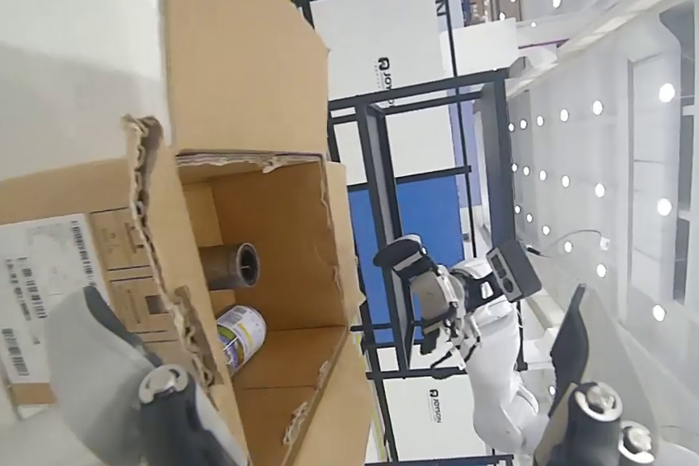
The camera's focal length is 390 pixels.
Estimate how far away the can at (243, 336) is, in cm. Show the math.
Physical size ≈ 6.2 cm
Opposite edges: (234, 306), (250, 357)
Size in the image = √((250 − 234)² + (357 − 306)²) = 53 px
Distance from the camera = focal length × physical size / size in the image = 390 × 6.2 / 53 = 45.6 cm
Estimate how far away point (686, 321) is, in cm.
449.1
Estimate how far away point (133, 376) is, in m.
0.08
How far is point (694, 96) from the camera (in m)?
3.87
